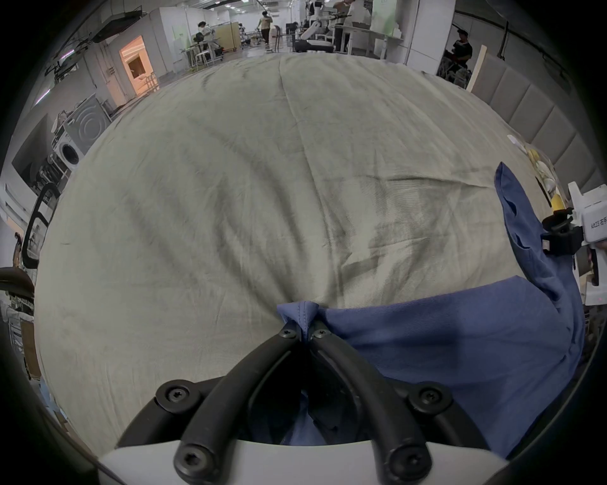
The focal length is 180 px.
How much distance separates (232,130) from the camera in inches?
6.06

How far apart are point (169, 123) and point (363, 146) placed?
279 mm

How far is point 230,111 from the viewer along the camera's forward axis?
175mm

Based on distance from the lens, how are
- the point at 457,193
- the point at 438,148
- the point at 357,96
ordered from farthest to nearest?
the point at 357,96 > the point at 438,148 > the point at 457,193

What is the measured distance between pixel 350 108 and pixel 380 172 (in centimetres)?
11.7

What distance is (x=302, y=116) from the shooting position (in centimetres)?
16.2

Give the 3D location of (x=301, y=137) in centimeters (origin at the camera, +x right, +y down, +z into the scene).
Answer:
(-0.2, -9.6, 14.4)

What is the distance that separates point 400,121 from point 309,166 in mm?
150

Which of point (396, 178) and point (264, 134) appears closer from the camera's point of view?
point (396, 178)

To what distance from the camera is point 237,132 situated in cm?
15.1

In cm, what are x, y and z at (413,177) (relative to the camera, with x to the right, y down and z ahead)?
(9.4, -5.6, 12.9)

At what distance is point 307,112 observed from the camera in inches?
6.54

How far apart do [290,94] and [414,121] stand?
0.171 m

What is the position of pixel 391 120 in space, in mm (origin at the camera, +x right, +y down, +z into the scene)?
(105, -148, 167)

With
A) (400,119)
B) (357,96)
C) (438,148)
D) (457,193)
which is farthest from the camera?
(357,96)

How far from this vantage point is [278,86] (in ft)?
0.688

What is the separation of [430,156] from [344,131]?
0.093 m

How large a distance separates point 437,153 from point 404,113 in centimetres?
8.9

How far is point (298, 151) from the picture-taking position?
0.136 metres

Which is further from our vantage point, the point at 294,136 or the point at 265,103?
the point at 265,103

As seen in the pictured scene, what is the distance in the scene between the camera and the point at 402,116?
0.572 ft

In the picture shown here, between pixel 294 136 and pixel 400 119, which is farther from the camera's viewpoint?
pixel 400 119

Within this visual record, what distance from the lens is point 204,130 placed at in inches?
6.28
